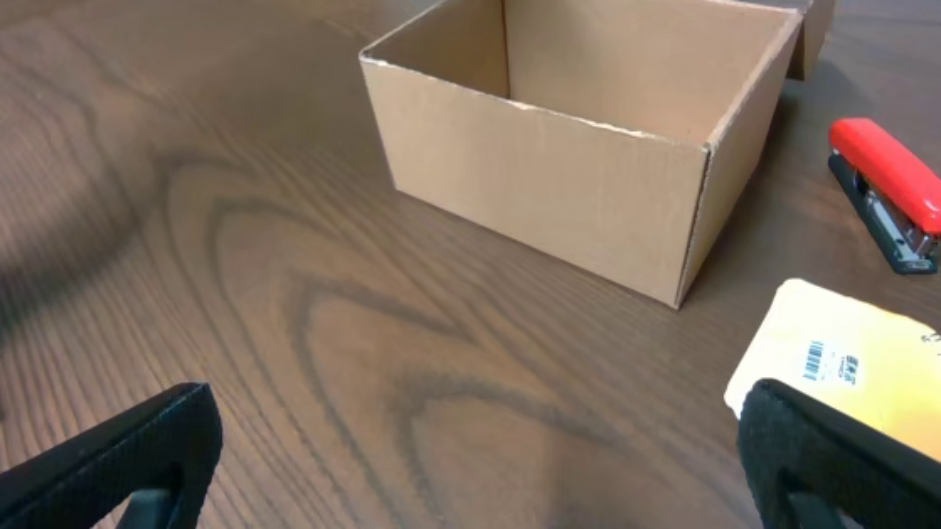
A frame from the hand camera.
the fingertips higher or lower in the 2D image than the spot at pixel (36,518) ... higher
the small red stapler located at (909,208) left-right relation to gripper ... right
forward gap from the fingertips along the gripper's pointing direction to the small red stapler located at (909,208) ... 169 mm
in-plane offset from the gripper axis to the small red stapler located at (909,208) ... 207 mm to the right, 30 mm down
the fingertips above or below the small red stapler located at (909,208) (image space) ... below
